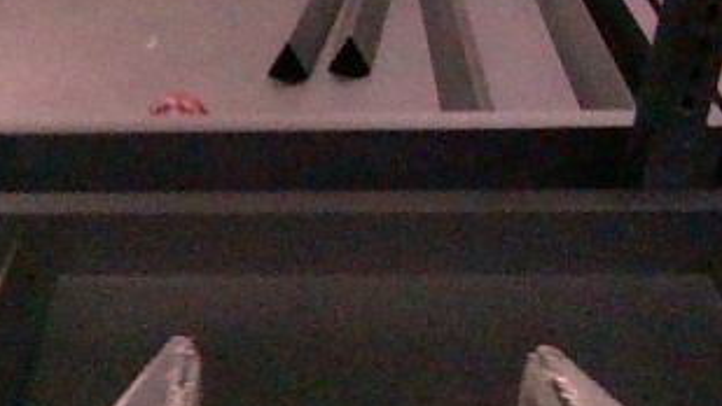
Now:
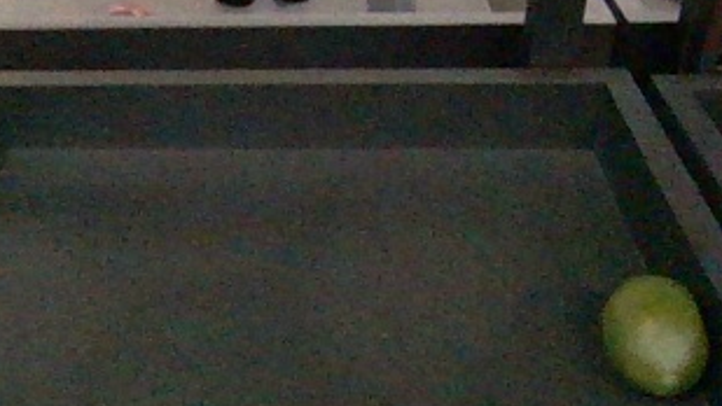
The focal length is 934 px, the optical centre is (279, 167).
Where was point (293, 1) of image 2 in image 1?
[352, 76]
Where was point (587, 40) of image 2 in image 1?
[700, 150]
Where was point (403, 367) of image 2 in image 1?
out of view
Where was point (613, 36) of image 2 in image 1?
out of view
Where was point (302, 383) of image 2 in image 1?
out of view
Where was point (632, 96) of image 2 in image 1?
out of view
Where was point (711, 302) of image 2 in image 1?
out of view
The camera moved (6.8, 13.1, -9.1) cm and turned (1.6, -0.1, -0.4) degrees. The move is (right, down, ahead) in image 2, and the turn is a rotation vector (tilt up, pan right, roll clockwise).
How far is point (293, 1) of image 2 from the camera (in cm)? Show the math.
In image 1: (352, 76)
Lens distortion: small
Corrected for the turn = (352, 76) rotated by (-1.6, 0.1, 0.4) degrees = (354, 103)
Shift in y = 103 - 1 = 102 px
Pixels from centre = 103 - 167 = -64 px
Depth = (focal length · move down - pixels from centre · move ahead) / shift = (934 · 13.1 - (-64) · (-9.1)) / 102 = (12235.4 - 582.4) / 102 = 11653 / 102 = 114.2 cm
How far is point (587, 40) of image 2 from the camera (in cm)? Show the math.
In image 1: (700, 150)
Lens distortion: small
Corrected for the turn = (700, 150) rotated by (-1.6, 0.1, 0.4) degrees = (702, 179)
Shift in y = 179 - 40 = 139 px
Pixels from centre = 179 - 167 = 12 px
Depth = (focal length · move down - pixels from centre · move ahead) / shift = (934 · 13.1 - 12 · (-9.1)) / 139 = (12235.4 - (-109.2)) / 139 = 12344.6 / 139 = 88.8 cm
